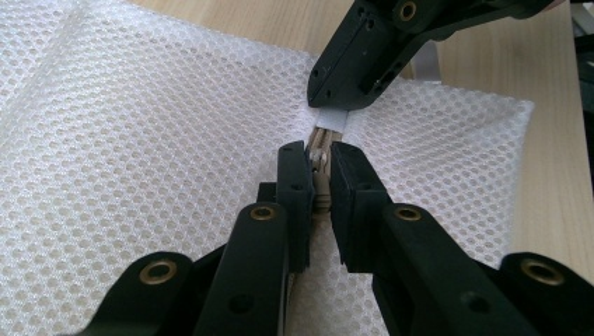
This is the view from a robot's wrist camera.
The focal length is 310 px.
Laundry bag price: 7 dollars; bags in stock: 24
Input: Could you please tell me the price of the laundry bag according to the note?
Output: The laundry bag costs 7 dollars.
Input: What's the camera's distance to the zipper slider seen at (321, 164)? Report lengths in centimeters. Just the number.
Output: 11
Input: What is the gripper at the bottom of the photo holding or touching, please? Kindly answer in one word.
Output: Zipper
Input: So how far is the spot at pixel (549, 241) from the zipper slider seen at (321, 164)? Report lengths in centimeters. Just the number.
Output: 10
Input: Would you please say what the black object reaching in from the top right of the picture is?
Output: It is part of another robotic gripper.
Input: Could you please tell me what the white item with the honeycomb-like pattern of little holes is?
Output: A mesh fabric bag
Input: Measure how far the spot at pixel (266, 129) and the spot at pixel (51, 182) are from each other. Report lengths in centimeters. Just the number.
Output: 8
